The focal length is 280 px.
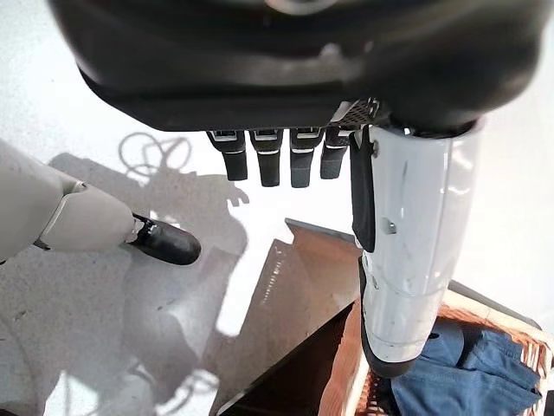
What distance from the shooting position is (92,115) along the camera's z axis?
430 millimetres

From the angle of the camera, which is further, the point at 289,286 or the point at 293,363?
the point at 289,286

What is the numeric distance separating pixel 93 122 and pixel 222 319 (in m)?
0.372

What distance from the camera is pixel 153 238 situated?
39.8cm

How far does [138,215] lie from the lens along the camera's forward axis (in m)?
0.436

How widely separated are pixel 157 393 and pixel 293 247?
308 millimetres

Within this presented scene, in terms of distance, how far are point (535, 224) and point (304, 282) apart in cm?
76.1

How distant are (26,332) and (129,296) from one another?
12.7cm

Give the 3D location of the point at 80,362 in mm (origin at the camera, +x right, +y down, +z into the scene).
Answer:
(-286, 223, 388)

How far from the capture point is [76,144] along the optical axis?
418 mm

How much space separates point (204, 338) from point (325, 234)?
0.263 metres

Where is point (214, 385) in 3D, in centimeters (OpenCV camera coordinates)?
(-11.2, 29.1, 44.6)

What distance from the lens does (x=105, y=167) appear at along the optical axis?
42.8cm

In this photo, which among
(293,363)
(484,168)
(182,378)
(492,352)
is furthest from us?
(484,168)

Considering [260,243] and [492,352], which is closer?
[492,352]

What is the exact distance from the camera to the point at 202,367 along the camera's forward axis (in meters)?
0.443

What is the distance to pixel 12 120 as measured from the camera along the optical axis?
39.4 centimetres

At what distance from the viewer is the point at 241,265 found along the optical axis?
1.592ft

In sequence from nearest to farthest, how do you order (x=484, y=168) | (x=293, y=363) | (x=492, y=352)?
1. (x=492, y=352)
2. (x=293, y=363)
3. (x=484, y=168)

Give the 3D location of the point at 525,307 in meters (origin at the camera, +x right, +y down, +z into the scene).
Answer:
(0.653, 0.281, 0.749)

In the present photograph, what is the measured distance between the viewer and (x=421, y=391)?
194mm

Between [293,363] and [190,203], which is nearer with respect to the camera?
[293,363]

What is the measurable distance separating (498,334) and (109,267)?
47.0 cm
